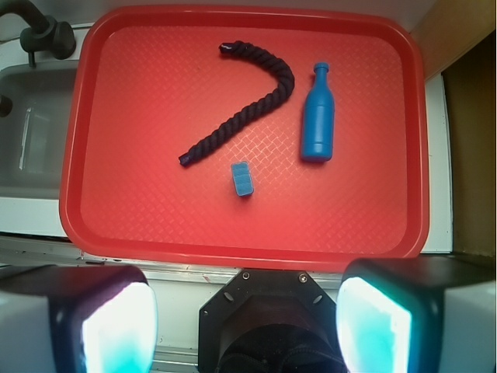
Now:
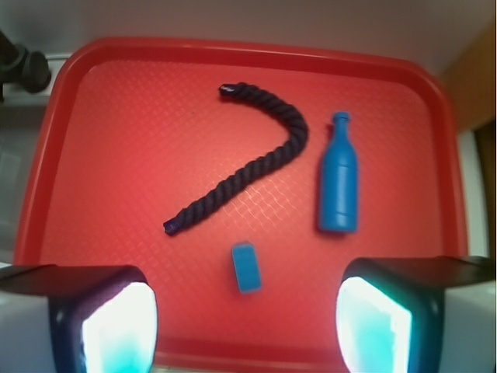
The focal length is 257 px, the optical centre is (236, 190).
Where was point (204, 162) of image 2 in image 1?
[209, 109]
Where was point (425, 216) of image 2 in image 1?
[393, 149]
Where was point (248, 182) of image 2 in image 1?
[244, 123]
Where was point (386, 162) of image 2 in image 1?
[360, 105]
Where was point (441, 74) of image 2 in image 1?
[413, 28]
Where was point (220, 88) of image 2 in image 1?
[220, 47]
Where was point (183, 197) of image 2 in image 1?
[193, 137]
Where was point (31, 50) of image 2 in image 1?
[59, 21]
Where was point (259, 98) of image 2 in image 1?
[253, 54]
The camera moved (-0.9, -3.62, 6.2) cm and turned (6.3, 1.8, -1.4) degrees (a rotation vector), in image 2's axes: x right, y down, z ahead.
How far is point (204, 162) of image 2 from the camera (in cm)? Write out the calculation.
Same point in image 1: (209, 109)
Lens distortion: small
With the camera's turn undone = (209, 109) rotated by (-6.3, -1.8, 1.4) degrees = (203, 138)
Shift in y = 138 − 162 = -24 px
Pixels from centre = 138 − 190 = -52 px
Depth = (focal length × move down − pixels from centre × move ahead) ÷ shift = (257 × (-3.62) − (-52) × 6.2) ÷ (-24) = (-930.34 − (-322.4)) ÷ (-24) = -607.94 ÷ (-24) = 25.3 cm
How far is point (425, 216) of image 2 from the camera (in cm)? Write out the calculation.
Same point in image 1: (393, 149)
Lens distortion: too large to triangulate
Estimated depth ≈ 23.7 cm
